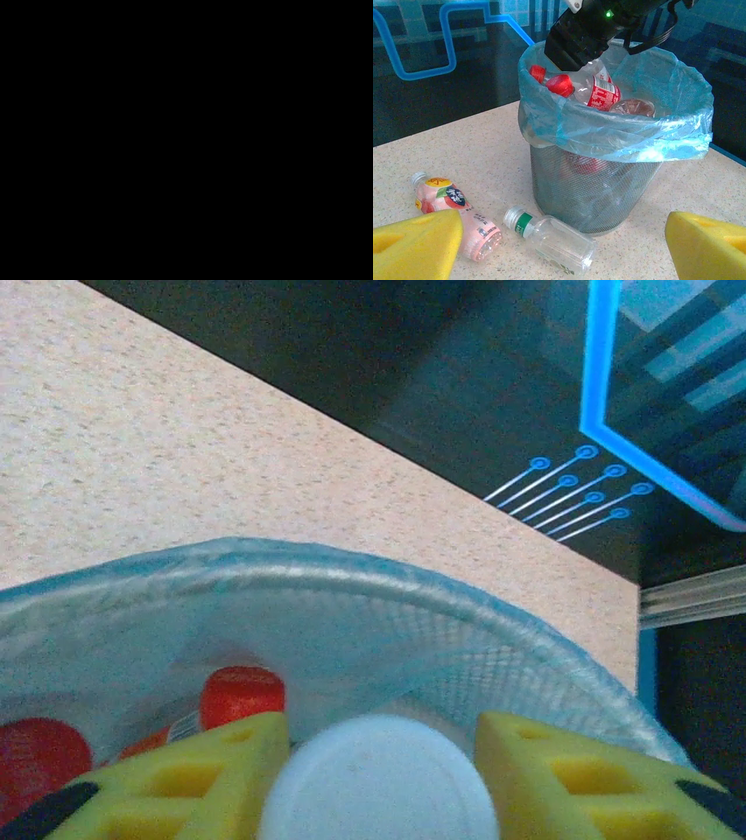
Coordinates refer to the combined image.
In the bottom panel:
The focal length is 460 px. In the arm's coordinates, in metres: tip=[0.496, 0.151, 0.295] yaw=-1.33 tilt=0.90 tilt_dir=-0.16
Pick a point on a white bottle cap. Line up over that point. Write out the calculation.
White bottle cap: at (375, 782)
Where the gripper would land: (381, 734)
Error right in the image ≈ -0.012 m
Error up in the image ≈ -0.007 m
Image right, in the arm's axes = (cos(yaw), sin(yaw)) = (cos(-1.33), sin(-1.33)) = (0.238, -0.971)
Image up, in the arm's axes = (-sin(yaw), cos(yaw)) = (0.971, 0.238)
Move = error right × image right + error up × image up = -0.012 × (0.238, -0.971) + (-0.007) × (0.971, 0.238) = (-0.010, 0.010) m
Target = tip + move = (0.496, 0.151) + (-0.010, 0.010) = (0.486, 0.161) m
Distance to move = √((-0.010)² + 0.010²) = 0.014 m
Already lined up (within 0.02 m)? 0.014 < 0.02, so yes
